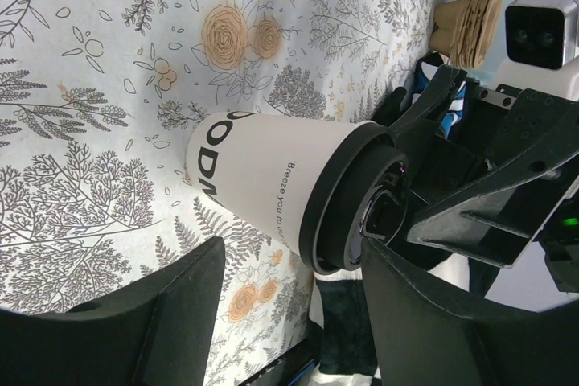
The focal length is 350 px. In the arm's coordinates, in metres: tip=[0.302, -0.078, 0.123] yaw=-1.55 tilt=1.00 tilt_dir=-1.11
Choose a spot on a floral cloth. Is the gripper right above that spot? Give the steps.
Floral cloth: at (92, 78)
Spot straight below the gripper: (142, 174)
Offset right in the image ≈ -0.015 m
Offset up in the image ≈ 0.058 m
Image right, in the arm's axes = (cos(yaw), sin(yaw)) = (cos(-1.55), sin(-1.55)) = (0.021, -1.000)
Image up, in the arm's axes = (-sin(yaw), cos(yaw)) = (1.000, 0.021)
Move = offset right × image right + offset up × image up = -0.015 × (0.021, -1.000) + 0.058 × (1.000, 0.021) = (0.058, 0.016) m
Target = tip + move = (0.302, -0.078) + (0.058, 0.016) = (0.360, -0.062) m
Distance to move = √(0.058² + 0.016²) = 0.060 m
Lined up (within 0.02 m)? 0.060 ≥ 0.02, so no
